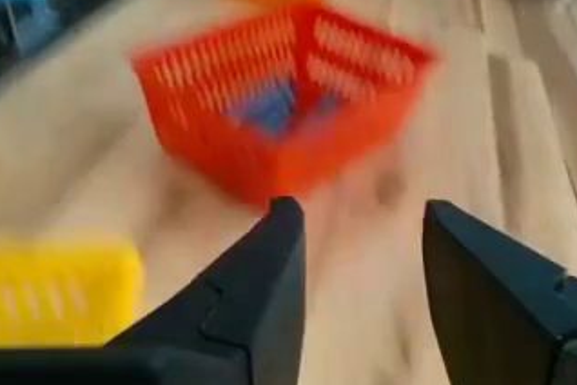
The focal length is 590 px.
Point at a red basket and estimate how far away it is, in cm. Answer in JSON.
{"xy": [280, 95], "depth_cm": 39.0}
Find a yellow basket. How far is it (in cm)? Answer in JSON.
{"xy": [13, 296], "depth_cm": 19.1}
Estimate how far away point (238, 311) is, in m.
0.06
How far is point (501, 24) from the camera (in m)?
0.58
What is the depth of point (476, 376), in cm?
8.0
